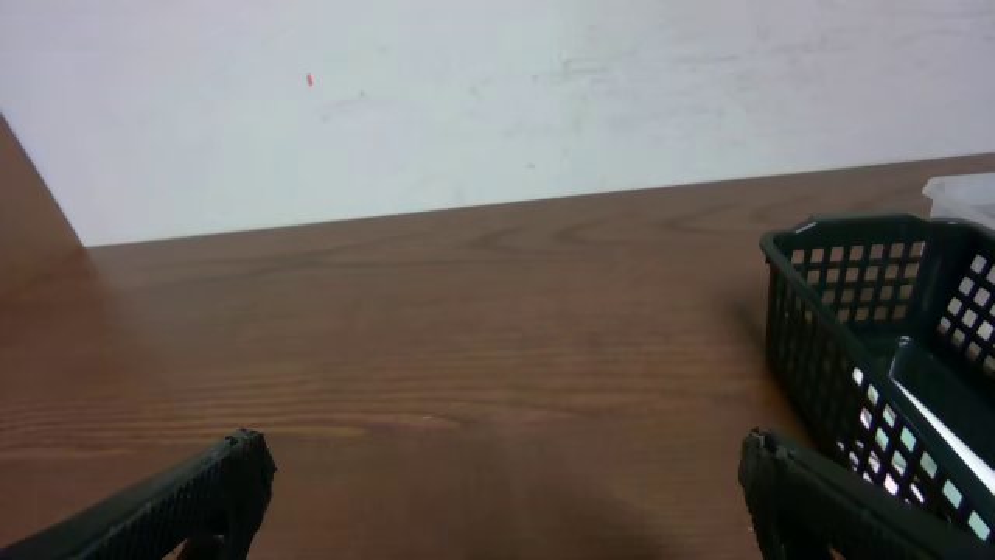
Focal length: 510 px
(1) Checking alignment with the black basket at (882, 279): does the arm go left or right?
Solution: right
(2) I'd like the distance from the camera to the black basket at (882, 279).
Solution: 0.322 m
